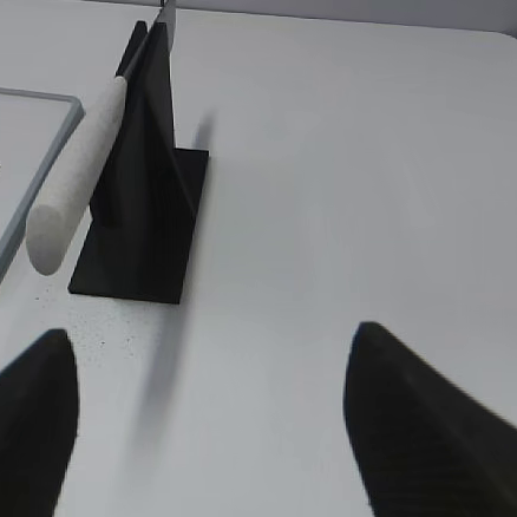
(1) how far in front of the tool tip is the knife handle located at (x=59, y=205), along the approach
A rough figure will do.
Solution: 14 cm.
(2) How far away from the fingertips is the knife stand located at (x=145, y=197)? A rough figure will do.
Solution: 29 cm.
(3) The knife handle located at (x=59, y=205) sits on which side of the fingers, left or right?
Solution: Left.
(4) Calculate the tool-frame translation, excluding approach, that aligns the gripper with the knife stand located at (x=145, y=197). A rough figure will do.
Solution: Left: 4 cm, then down: 6 cm.
